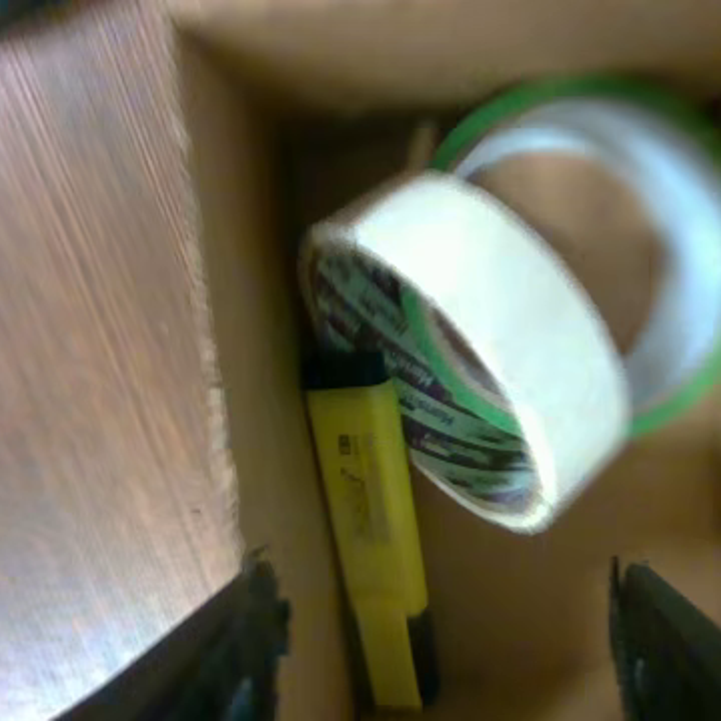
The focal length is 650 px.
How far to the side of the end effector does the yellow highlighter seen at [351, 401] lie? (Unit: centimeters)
Close to 2.8 cm to the left.
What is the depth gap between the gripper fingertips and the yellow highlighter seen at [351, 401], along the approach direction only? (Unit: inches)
Around 3.4 in forward.
